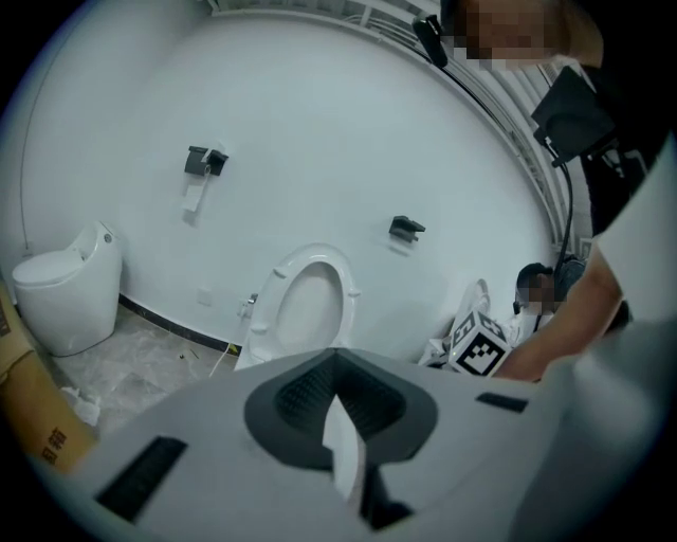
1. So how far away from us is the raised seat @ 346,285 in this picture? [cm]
roughly 53.7 centimeters
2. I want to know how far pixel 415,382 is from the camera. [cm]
roughly 6.3 centimeters
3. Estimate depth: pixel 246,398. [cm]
roughly 4.9 centimeters
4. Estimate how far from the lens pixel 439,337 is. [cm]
roughly 117.1 centimeters
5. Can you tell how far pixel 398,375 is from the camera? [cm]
roughly 7.2 centimeters
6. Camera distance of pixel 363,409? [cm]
roughly 7.5 centimeters
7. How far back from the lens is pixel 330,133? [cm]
roughly 70.8 centimeters
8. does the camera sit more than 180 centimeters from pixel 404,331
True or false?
false
